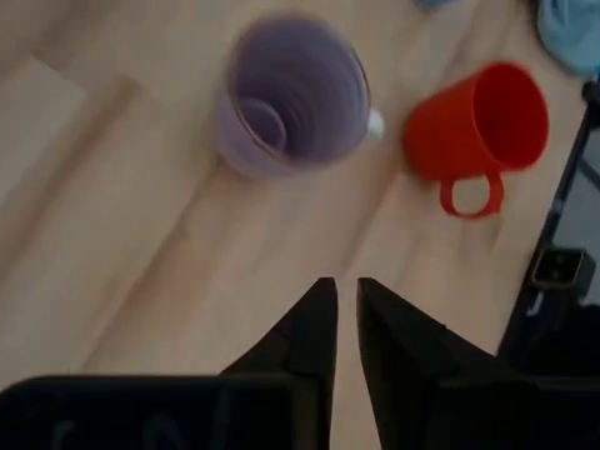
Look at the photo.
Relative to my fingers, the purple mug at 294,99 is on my left.
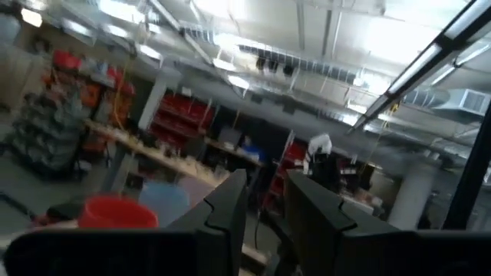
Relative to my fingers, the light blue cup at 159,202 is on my left.
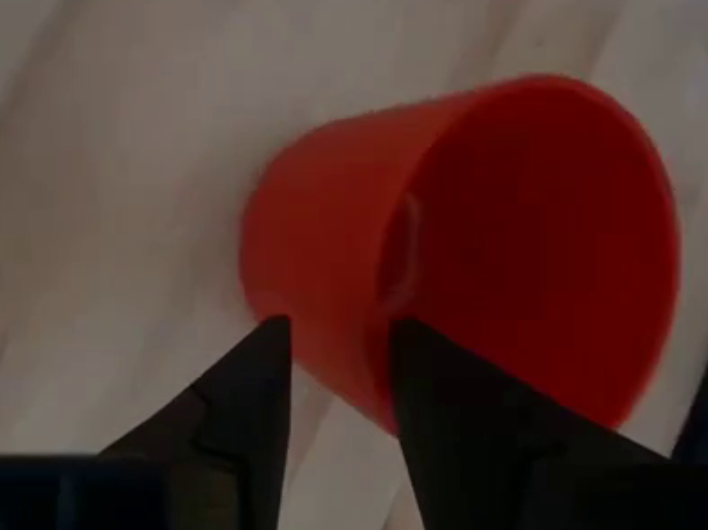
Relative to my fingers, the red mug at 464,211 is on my right.
